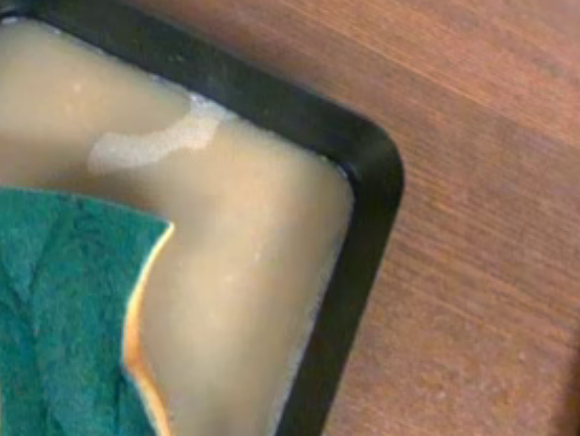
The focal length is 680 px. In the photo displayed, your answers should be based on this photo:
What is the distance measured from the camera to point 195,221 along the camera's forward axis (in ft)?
0.929

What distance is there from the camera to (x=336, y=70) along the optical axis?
1.074 ft

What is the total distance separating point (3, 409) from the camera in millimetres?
219

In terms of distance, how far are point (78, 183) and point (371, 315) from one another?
0.137m

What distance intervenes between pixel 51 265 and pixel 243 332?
0.083 meters

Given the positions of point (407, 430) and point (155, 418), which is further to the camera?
point (407, 430)

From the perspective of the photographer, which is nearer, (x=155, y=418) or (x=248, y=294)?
(x=155, y=418)

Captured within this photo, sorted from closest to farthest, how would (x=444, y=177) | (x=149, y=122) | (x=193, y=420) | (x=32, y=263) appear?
(x=32, y=263) → (x=193, y=420) → (x=149, y=122) → (x=444, y=177)

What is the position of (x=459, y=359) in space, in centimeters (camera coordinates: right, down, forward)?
(7.3, 6.1, 30.7)

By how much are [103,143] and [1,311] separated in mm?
85

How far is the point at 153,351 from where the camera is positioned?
26.6 centimetres

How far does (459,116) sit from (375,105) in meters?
0.044

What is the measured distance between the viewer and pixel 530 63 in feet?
1.186

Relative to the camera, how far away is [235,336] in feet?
0.907

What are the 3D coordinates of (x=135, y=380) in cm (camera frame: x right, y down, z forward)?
(-5.4, 5.5, 23.4)

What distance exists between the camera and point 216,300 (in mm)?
278

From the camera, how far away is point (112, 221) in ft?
0.796

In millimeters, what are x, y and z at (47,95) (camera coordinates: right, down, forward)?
(-103, -52, 278)

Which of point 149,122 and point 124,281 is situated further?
point 149,122

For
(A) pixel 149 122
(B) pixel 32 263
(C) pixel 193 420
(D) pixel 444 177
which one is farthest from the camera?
(D) pixel 444 177

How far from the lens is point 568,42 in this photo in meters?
0.373

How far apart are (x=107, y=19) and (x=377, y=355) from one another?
7.15 inches

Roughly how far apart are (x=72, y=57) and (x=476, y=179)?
0.196 m
